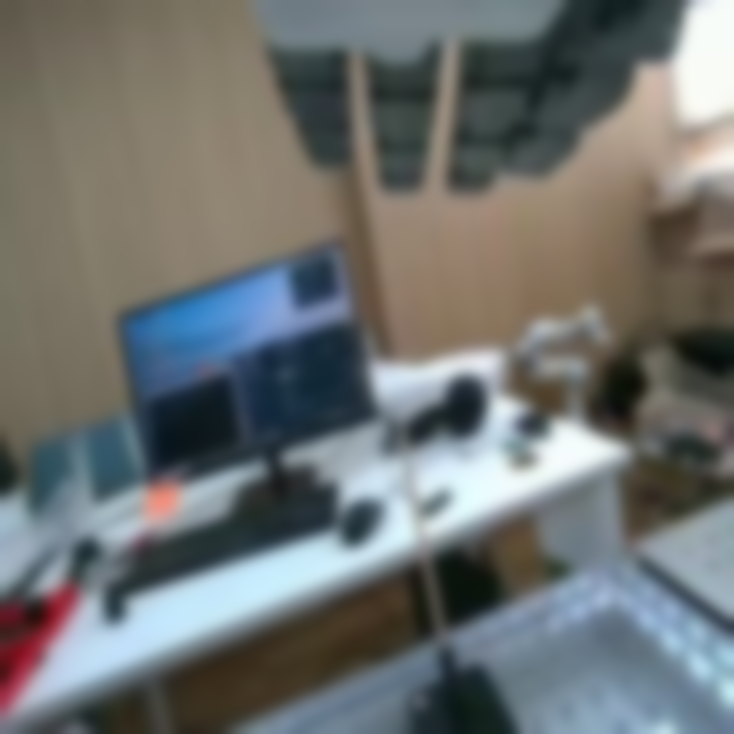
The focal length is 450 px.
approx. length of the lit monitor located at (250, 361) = 0.544 meters
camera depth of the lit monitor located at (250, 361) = 1.054 meters
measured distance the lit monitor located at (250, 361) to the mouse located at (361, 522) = 0.438 meters
